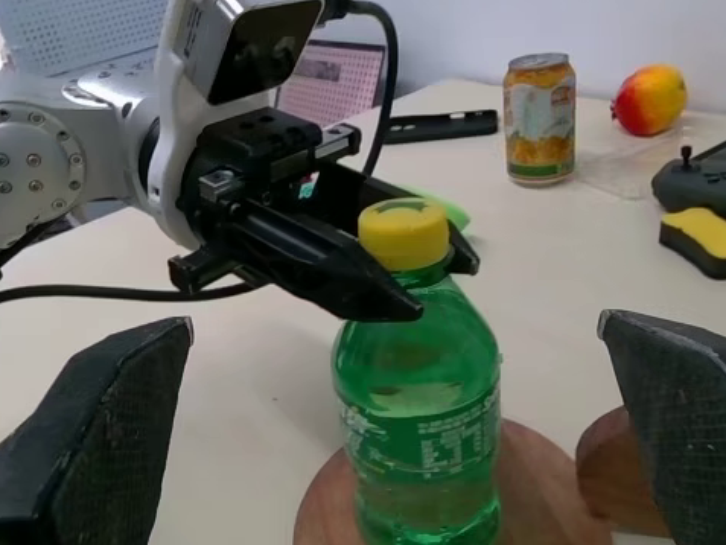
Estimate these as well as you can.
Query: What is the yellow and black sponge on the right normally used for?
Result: It is normally used for scrubbing and cleaning surfaces or dishes.
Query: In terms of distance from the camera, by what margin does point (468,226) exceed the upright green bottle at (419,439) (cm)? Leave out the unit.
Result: 34.5
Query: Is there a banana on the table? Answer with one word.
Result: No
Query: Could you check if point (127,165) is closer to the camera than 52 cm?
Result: Yes.
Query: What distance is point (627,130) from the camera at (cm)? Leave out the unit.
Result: 67.1
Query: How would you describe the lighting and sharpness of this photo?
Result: The scene is evenly and brightly lit, but the image is somewhat soft and lacks fine detail.
